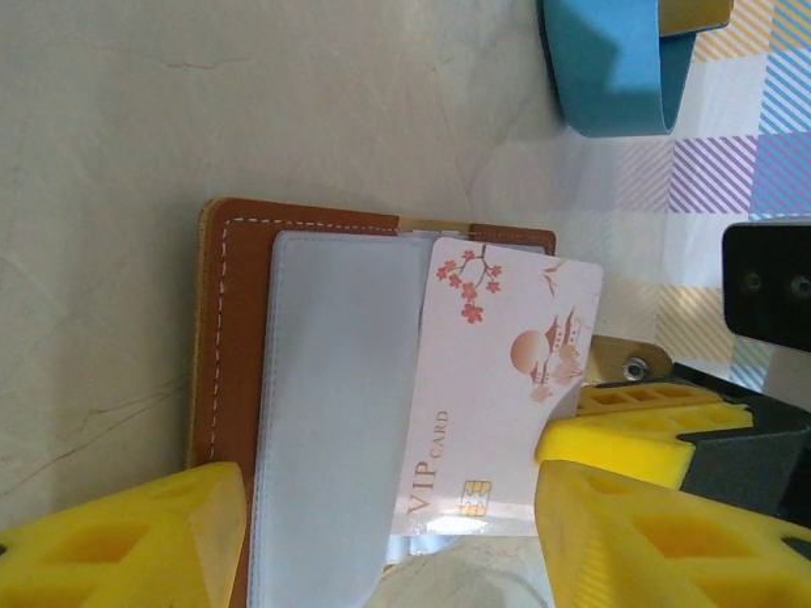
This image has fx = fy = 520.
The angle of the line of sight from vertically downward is 57 degrees.
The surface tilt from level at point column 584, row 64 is 84 degrees.
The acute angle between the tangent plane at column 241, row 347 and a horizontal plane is 8 degrees.
